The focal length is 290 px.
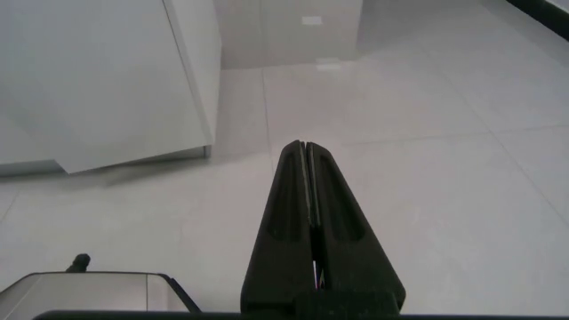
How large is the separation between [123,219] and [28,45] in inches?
18.68

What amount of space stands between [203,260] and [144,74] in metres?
0.473

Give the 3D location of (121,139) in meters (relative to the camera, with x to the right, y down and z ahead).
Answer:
(-0.449, -0.054, 0.798)

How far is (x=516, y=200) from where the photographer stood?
0.823 meters

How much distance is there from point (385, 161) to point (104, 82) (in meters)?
0.804

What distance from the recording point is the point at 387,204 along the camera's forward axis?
829mm

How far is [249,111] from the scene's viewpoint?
3.606 feet

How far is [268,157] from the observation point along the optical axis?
0.954m

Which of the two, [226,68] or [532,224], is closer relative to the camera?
[532,224]

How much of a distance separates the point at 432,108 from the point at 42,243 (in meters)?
1.318

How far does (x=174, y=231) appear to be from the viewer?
2.614 feet

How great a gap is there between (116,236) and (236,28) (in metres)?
0.897

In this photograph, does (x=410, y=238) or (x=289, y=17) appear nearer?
(x=410, y=238)

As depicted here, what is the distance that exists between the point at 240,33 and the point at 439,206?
0.992 metres

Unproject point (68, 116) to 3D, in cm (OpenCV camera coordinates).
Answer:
(-53.6, -10.4, 71.7)

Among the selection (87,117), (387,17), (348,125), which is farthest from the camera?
(387,17)

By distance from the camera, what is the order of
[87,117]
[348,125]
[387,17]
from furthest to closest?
[387,17]
[348,125]
[87,117]

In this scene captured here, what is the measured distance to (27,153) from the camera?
0.792 metres

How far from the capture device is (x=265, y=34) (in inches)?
48.49

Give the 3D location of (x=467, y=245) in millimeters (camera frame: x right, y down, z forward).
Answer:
(472, 225, 744)

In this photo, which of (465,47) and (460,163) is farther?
(465,47)

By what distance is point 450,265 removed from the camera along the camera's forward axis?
71.3 cm

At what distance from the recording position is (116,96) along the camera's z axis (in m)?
0.687
